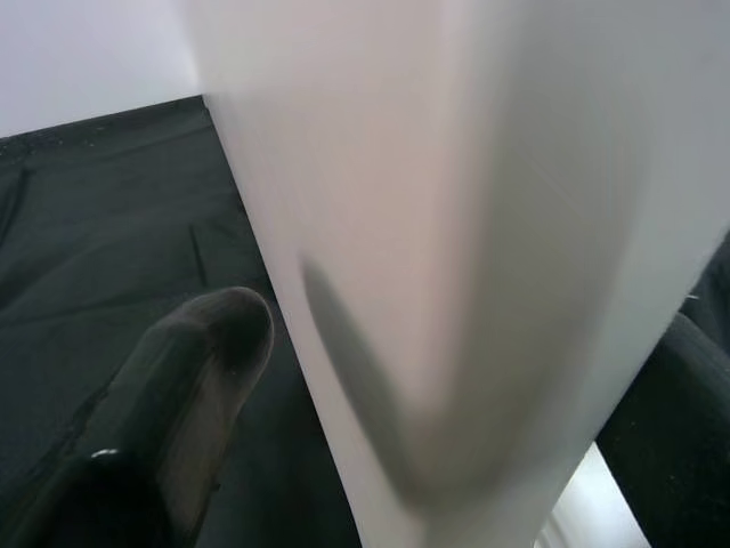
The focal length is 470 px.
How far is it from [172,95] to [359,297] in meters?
0.506

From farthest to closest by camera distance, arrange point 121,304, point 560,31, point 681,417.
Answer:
1. point 121,304
2. point 681,417
3. point 560,31

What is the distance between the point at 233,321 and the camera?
8.0cm

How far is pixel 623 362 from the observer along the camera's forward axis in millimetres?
63

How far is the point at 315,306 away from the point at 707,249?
0.263 feet

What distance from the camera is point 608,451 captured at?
0.073 m

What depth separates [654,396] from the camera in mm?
64

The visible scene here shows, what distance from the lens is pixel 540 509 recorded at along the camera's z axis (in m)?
0.084

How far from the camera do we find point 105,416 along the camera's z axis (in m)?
0.057

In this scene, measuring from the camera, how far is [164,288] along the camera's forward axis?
0.886 feet

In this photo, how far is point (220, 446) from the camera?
0.076 meters

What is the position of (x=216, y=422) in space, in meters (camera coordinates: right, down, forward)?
(-0.024, 0.024, 0.072)

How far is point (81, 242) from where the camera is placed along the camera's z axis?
312 mm

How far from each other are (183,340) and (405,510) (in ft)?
0.157

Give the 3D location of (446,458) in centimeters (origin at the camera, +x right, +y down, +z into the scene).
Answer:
(1.0, 2.6, 6.4)

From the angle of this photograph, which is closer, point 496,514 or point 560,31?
point 560,31

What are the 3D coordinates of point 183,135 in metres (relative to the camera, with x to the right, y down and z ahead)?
(-0.182, -0.130, 0.442)

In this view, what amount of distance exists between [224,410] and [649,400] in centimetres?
6.4

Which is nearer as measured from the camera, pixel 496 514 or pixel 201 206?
pixel 496 514

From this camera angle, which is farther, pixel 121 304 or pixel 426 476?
pixel 121 304

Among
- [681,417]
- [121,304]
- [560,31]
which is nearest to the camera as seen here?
[560,31]

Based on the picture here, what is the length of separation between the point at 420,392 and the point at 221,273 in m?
0.240
